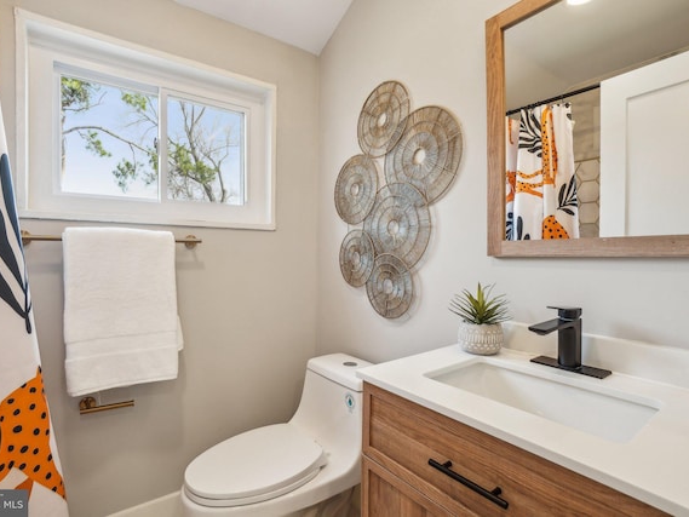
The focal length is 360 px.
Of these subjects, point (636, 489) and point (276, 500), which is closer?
point (636, 489)

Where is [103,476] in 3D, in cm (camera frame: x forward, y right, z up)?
(135, -93, -84)

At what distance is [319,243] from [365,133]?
2.01ft

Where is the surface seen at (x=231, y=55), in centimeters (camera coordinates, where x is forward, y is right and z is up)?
(163, -52, 93)

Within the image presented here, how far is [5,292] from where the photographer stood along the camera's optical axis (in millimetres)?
835

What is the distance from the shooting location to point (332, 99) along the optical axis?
1.81 meters

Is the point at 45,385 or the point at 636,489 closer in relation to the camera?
the point at 636,489

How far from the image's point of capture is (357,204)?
1620mm

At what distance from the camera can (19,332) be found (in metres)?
0.87

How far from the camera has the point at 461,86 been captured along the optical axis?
48.7 inches

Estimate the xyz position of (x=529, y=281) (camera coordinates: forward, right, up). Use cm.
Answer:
(108, 54, -7)

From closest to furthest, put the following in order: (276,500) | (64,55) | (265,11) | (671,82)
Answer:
(671,82) < (276,500) < (64,55) < (265,11)

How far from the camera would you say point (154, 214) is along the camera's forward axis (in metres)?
1.52

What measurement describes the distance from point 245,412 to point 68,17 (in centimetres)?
174

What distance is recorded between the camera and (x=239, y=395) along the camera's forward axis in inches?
66.2

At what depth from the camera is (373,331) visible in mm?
1571

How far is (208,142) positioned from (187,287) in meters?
0.70

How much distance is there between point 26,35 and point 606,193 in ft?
6.10

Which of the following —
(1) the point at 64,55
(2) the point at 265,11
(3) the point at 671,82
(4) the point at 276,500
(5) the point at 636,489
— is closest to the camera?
(5) the point at 636,489

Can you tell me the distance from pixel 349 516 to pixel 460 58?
6.04ft

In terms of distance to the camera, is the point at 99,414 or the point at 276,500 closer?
the point at 276,500

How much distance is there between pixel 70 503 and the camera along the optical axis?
1.29m

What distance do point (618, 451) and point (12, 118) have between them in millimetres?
1823
